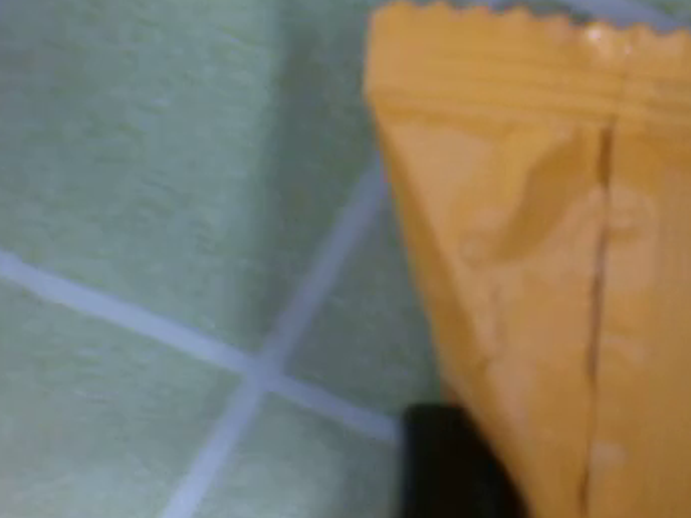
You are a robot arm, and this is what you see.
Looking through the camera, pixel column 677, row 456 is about 0.10 m away.
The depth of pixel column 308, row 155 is 0.11 m.
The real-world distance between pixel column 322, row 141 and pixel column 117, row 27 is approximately 0.02 m.
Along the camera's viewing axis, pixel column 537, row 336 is 0.10 m out.
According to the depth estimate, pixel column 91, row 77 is 0.11 m from the camera.
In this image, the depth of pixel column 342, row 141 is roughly 0.11 m.
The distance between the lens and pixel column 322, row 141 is 0.11 m.
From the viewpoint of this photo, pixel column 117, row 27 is 0.11 m away.
